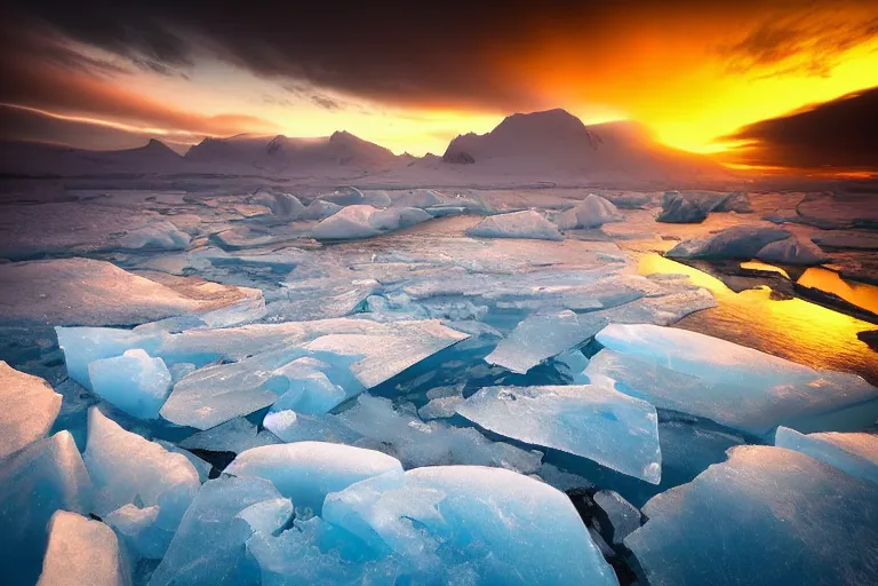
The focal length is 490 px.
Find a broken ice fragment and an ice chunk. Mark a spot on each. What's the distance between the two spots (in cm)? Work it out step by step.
Broken ice fragment: pixel (574, 424), depth ≈ 222.9 cm
Ice chunk: pixel (404, 437), depth ≈ 229.8 cm
Offset across the image ≈ 78.3 cm
Depth offset = 229.8 - 222.9 = 6.9 cm
Total distance = √(offset across the image² + depth offset²) = √(78.3² + 6.9²) = 78.6 cm
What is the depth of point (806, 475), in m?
1.802
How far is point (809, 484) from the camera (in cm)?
176.6
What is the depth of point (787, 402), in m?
2.390
